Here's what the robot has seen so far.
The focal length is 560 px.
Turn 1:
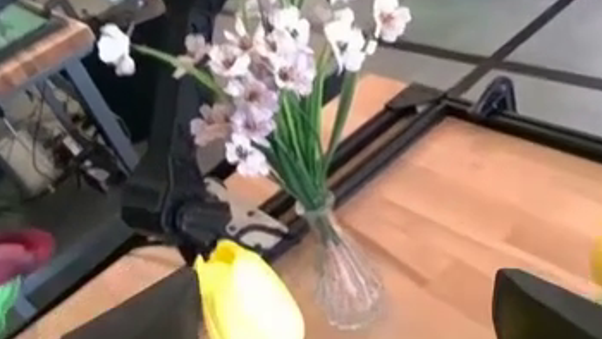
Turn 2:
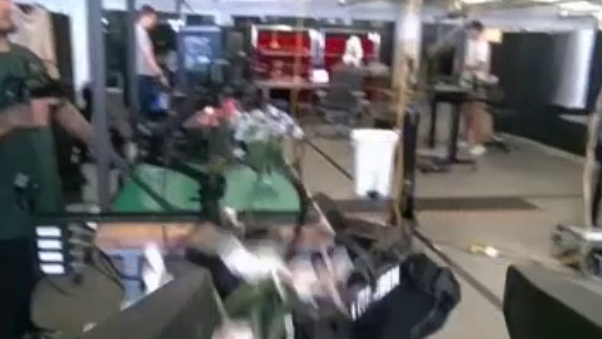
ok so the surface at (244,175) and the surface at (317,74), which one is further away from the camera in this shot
Between the surface at (244,175) and the surface at (317,74), the more distant from the lens is the surface at (317,74).

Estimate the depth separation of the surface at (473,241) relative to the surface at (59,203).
Along the optical axis, the surface at (473,241) is offset behind the surface at (59,203) by 228.6 centimetres.

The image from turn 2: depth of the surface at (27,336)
The image puts the surface at (27,336) at a depth of 245.8 centimetres.

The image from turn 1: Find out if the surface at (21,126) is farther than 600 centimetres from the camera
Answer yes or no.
No

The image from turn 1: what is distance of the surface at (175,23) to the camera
The surface at (175,23) has a depth from the camera of 54.6 centimetres.

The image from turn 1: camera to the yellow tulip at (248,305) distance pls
The yellow tulip at (248,305) appears at a camera distance of 19.0 centimetres.

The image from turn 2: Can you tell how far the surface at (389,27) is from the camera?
The surface at (389,27) sits 520.4 centimetres from the camera.

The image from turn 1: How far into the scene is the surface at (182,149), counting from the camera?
The surface at (182,149) sits 54.7 centimetres from the camera.

